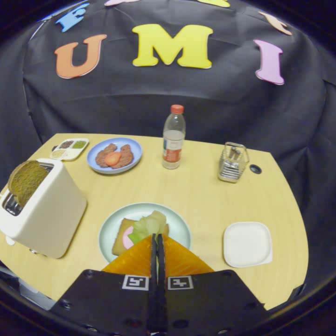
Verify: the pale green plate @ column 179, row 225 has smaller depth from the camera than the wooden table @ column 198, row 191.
Yes.
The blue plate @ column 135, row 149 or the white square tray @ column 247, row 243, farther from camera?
blue plate
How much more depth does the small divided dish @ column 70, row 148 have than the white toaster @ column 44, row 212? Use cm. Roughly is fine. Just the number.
34
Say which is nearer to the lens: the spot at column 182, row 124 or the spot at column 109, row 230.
spot at column 109, row 230
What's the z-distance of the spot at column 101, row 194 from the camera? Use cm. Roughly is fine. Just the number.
39
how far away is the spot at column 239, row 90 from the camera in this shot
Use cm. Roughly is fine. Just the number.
57
